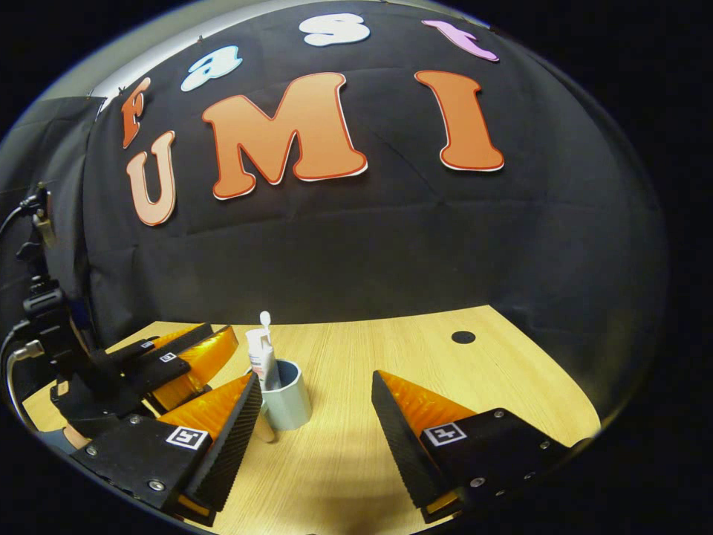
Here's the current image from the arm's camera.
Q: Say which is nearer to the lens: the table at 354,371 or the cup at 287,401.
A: The cup
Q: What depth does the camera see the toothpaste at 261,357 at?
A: About 0.21 m
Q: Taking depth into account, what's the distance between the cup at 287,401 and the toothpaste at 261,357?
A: About 0.08 m
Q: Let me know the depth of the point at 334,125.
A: About 0.40 m
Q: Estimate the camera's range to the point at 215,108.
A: About 0.38 m
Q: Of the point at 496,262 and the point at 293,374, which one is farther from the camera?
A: The point at 496,262
